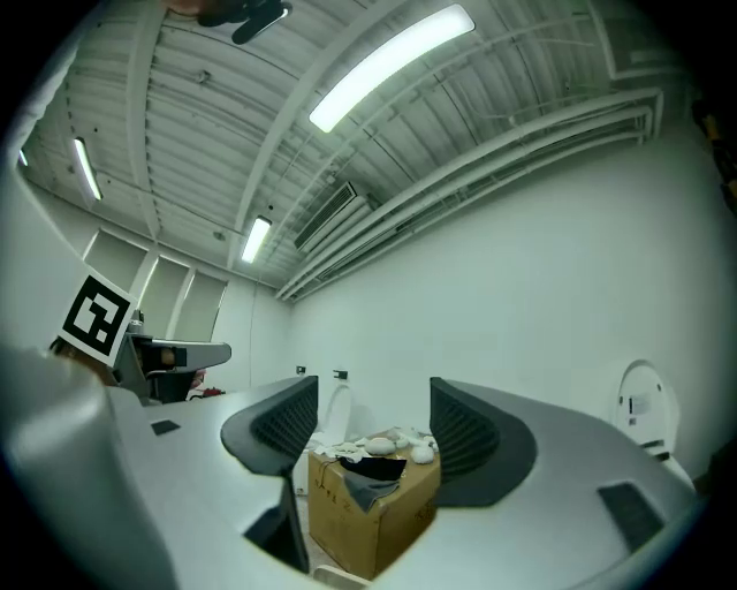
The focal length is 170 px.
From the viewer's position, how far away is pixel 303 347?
2851 millimetres

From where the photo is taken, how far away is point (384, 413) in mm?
1381

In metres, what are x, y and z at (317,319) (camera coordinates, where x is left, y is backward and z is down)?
(0.855, -2.771, 0.405)

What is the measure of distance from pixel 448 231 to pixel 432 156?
28.79 inches

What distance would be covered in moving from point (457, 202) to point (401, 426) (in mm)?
2077

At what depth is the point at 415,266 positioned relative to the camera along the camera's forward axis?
5.494 ft

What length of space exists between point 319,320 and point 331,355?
27.43 inches

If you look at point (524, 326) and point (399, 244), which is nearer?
point (524, 326)

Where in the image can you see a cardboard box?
[377,508]

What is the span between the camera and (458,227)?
4.728 feet

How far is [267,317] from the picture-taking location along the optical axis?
3.356 metres

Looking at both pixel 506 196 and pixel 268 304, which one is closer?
pixel 506 196

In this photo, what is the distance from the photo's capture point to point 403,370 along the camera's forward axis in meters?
1.404

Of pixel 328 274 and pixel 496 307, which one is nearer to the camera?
pixel 496 307

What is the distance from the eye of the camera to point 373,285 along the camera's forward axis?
203.7 cm

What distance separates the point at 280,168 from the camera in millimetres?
1423

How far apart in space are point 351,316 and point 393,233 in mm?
1116

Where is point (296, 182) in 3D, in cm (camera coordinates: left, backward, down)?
(77.8, -159.2, -120.0)
